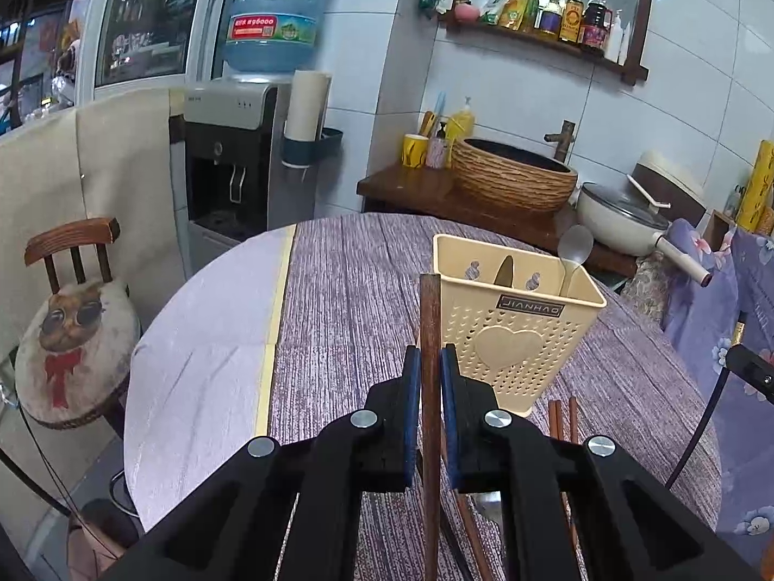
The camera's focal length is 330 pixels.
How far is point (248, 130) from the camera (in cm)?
63.1
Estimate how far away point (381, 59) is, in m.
0.76
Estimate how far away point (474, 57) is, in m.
1.03
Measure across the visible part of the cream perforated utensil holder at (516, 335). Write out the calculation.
True size ≈ 14.5 cm
Edges: (433, 261), (569, 356)
Size in the image = √((569 − 433)² + (356 − 261)²) = 166 px
